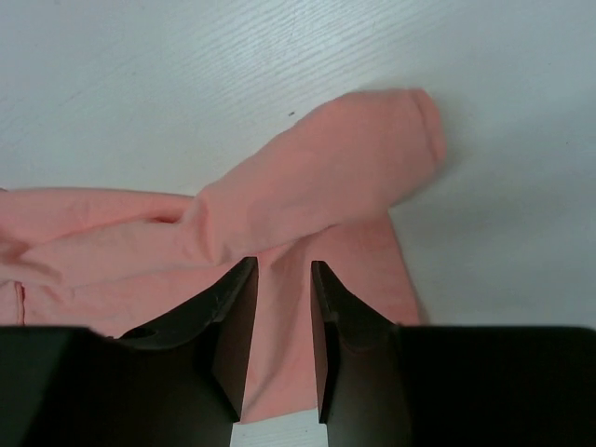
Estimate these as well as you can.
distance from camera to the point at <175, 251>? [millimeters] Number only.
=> 276
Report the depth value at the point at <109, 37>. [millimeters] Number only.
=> 256
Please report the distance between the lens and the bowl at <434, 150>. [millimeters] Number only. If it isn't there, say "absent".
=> absent
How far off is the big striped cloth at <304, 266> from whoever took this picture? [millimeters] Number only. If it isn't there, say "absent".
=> absent
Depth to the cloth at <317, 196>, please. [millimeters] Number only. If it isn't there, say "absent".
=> 233
